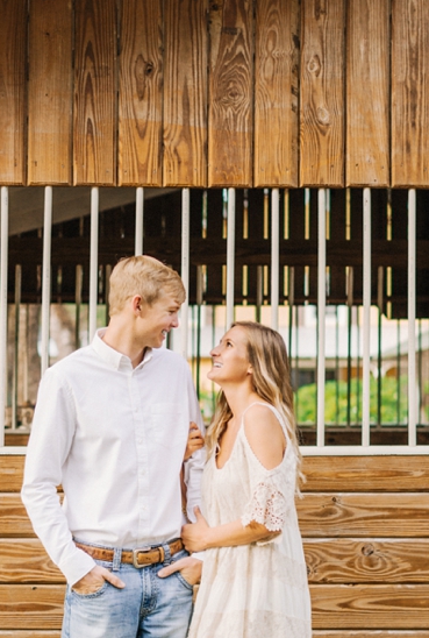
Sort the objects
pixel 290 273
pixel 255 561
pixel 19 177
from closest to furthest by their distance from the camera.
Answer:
pixel 255 561 < pixel 19 177 < pixel 290 273

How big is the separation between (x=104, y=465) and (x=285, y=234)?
150 inches

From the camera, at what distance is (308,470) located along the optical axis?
182 inches

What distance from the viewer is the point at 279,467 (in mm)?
3671

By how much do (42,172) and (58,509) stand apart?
1.45m

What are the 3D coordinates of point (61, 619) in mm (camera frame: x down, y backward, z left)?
(1135, -4530, 581)

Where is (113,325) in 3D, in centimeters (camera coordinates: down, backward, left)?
(2, -381, 32)

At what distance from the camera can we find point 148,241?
6.79 m

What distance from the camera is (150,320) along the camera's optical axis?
12.4 feet

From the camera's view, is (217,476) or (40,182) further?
(40,182)

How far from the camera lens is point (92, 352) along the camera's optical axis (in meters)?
3.81

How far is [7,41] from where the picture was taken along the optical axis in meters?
4.53

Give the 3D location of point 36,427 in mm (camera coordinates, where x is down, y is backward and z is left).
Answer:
(340, -3731, 558)

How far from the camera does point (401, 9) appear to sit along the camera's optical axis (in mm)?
4633

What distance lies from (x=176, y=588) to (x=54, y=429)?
0.66m

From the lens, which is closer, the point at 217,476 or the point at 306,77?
the point at 217,476

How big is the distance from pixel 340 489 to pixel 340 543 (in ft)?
0.67

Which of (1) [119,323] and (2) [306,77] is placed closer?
(1) [119,323]

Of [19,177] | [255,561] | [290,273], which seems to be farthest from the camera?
[290,273]

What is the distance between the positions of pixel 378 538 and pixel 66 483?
4.65ft

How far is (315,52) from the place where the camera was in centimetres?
460

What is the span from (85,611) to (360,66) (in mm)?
2300

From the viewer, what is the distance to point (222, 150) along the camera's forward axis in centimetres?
457
